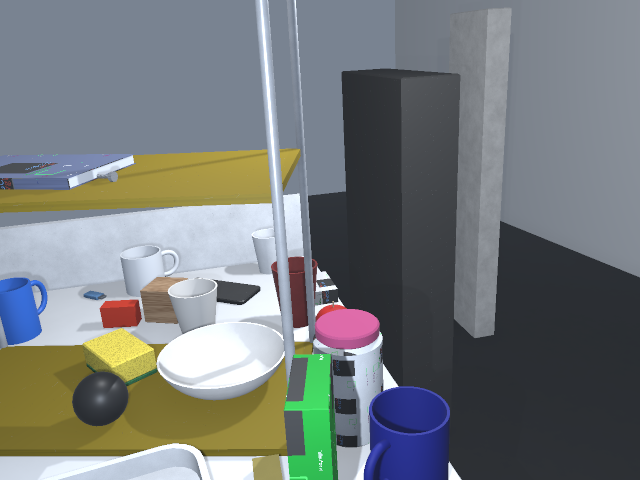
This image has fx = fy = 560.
depth at the cup at (x=194, y=307) (meters): 0.9
lens-to-jar at (x=352, y=369) distance (meters): 0.6
extra depth of the surface at (x=550, y=161) over the mug at (x=20, y=309) (meters): 2.9
farther item, the surface at (x=596, y=354) vs the surface at (x=259, y=446): surface at (x=596, y=354)
deeper object, the surface at (x=312, y=210) vs the surface at (x=468, y=469): surface at (x=312, y=210)
which nearer the surface at (x=527, y=262) vs the surface at (x=351, y=314): surface at (x=351, y=314)
